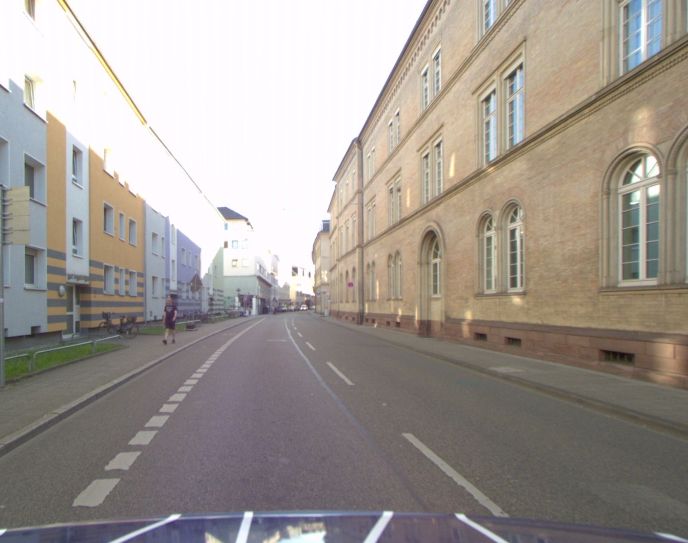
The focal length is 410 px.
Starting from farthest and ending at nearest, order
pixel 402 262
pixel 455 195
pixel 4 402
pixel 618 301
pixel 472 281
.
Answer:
pixel 402 262, pixel 455 195, pixel 472 281, pixel 618 301, pixel 4 402

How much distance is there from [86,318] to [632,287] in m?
16.8

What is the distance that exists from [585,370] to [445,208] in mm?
9344

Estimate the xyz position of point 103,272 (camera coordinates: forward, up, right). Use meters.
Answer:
(16.22, 0.03, -10.47)

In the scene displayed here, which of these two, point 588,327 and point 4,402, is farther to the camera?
point 588,327

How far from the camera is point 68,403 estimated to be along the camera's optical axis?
581 cm

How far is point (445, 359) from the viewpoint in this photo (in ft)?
43.7

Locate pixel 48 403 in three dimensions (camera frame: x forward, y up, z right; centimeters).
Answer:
(564, -212, -476)

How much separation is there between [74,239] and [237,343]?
7669 millimetres

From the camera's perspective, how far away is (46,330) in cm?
1145

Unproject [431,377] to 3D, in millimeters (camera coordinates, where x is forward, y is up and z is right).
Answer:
(10287, -2535, 1926)

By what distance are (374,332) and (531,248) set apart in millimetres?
12876

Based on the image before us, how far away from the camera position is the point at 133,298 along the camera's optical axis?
19947mm

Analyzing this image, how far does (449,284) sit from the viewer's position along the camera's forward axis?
58.0 feet

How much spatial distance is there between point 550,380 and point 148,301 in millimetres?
20186

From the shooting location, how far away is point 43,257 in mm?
11590

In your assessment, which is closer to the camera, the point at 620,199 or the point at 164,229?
the point at 620,199

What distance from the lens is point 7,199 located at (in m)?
6.03

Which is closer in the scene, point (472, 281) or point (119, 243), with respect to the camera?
point (472, 281)

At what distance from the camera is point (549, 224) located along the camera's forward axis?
11975 mm

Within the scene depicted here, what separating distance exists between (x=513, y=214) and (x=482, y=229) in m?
1.61

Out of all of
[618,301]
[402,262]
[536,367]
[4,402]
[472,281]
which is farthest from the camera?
[402,262]

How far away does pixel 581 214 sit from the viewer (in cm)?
1093
